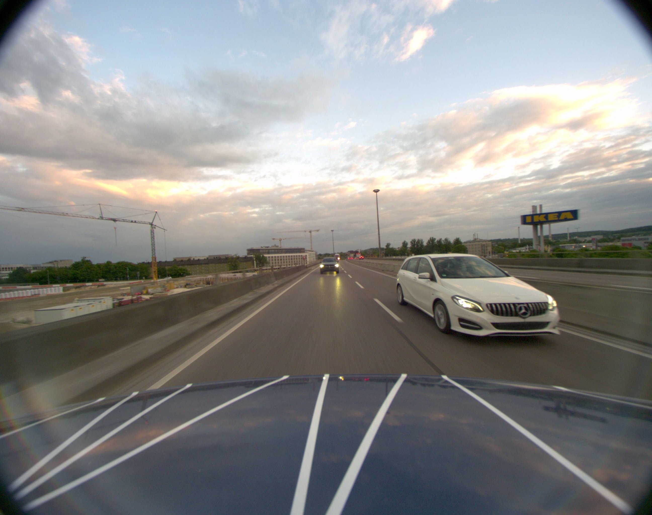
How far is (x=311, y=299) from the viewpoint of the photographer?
30.0 feet

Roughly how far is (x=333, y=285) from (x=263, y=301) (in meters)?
5.29

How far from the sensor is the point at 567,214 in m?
69.3

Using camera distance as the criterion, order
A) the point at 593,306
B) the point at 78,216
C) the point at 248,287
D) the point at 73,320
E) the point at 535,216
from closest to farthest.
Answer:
the point at 593,306, the point at 248,287, the point at 73,320, the point at 535,216, the point at 78,216

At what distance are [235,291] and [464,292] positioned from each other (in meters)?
7.08

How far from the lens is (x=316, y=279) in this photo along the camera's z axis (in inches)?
694

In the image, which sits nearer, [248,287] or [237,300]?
[237,300]

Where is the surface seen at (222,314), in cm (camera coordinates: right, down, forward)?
(-294, 152, 643)

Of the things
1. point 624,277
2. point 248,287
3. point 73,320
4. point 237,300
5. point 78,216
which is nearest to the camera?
point 237,300

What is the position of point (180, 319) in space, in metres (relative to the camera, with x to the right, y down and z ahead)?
(-3.29, 1.32, 5.13)

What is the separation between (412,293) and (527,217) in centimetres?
9383

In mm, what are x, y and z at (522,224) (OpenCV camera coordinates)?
(63935, -11754, 74972)

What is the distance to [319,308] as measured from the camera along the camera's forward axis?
7531 millimetres

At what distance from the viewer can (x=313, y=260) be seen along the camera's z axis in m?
42.2

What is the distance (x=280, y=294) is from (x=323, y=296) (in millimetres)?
2220

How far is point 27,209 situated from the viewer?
71028 mm

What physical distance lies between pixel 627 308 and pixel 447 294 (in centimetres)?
311

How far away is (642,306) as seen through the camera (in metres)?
4.13

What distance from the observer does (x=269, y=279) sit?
42.1 ft

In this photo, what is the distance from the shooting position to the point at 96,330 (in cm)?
338

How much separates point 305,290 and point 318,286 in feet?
5.47

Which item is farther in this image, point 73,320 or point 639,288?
point 73,320

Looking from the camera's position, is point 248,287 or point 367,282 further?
point 367,282
